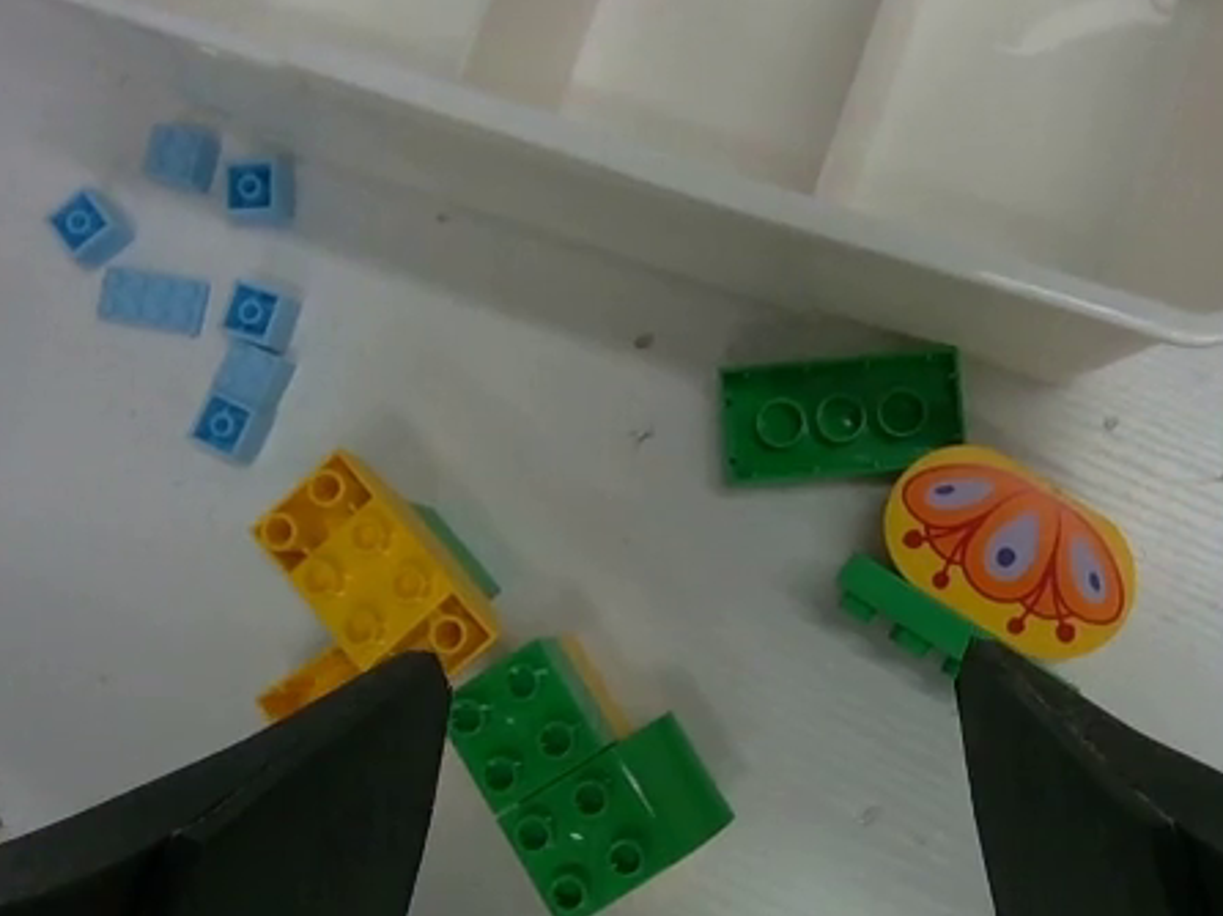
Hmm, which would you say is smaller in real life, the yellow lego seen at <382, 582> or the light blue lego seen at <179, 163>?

the light blue lego

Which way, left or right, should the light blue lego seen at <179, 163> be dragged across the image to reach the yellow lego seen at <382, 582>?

right

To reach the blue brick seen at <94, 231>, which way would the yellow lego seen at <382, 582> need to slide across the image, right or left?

left

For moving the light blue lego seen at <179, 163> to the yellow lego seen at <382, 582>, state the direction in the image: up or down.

down

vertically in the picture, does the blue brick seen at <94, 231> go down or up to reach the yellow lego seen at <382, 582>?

down

